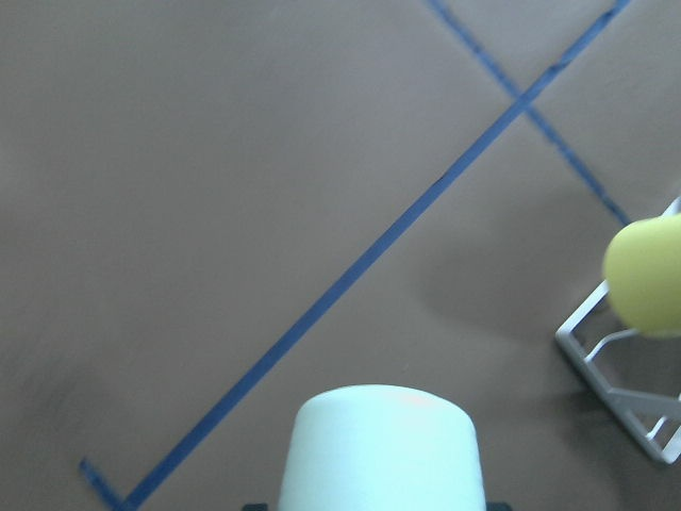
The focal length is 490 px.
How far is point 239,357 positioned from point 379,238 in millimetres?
131

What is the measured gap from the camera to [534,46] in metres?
0.435

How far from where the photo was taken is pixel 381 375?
1.154ft

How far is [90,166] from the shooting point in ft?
1.090

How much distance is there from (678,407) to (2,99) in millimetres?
501

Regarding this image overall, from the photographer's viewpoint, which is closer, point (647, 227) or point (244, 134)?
point (647, 227)

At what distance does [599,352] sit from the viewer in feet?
1.286

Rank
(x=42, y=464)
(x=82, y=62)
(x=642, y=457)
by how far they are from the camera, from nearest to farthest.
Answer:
(x=42, y=464) < (x=82, y=62) < (x=642, y=457)

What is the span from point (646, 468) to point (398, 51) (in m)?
0.385

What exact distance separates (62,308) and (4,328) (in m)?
0.034

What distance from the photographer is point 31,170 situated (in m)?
0.323

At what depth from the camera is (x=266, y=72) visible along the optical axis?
37.2 cm

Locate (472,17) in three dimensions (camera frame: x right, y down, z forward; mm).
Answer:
(113, -207, 425)

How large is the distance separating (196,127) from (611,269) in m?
0.293

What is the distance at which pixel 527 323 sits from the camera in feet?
1.264

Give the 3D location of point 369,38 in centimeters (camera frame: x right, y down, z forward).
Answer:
(2.3, -17.6, 39.8)

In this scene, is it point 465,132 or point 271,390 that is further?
point 465,132

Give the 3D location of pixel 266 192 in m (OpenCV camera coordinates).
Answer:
(-0.054, -0.048, 0.356)

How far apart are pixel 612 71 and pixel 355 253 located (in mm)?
302

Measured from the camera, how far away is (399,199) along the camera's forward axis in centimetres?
37.9

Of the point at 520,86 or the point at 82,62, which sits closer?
the point at 82,62

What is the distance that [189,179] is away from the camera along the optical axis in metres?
0.346

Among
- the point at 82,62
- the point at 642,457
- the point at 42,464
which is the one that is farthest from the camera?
the point at 642,457
